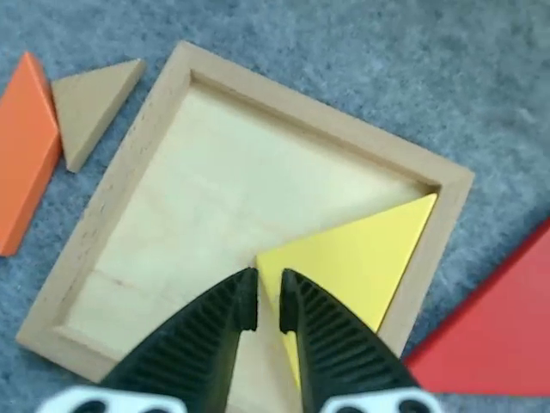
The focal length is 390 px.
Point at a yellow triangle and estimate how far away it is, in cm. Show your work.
Position in the image: (361, 249)
Edges: (344, 225), (379, 326)
Span in the image = √((379 − 344)² + (326 − 225)²) = 107 px
Actual span ≈ 3.6 cm
Distance = focal length × actual span / span in the image = 390 × 3.6 / 107 = 13.1 cm
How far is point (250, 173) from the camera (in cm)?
14.6
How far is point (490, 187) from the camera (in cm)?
15.0
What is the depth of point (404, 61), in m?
0.156
